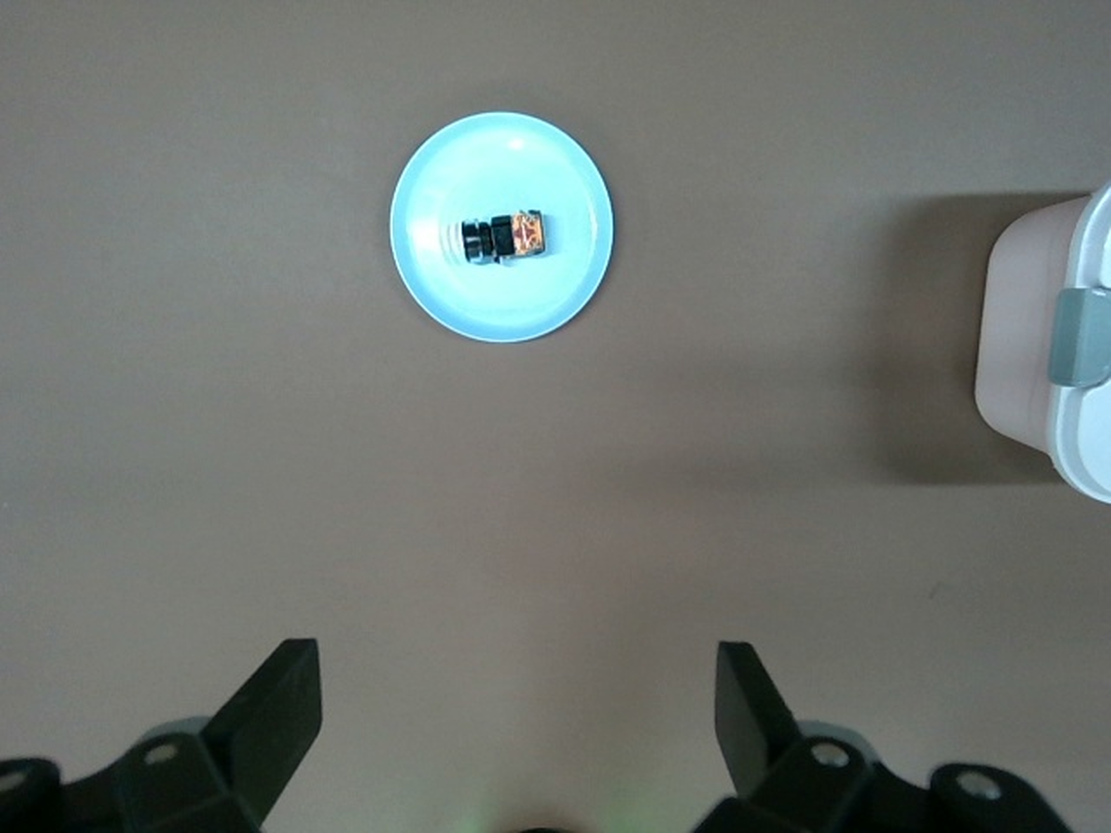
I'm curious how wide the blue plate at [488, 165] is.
I'd estimate 18.5 centimeters.
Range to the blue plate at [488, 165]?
It's 56.2 centimeters away.
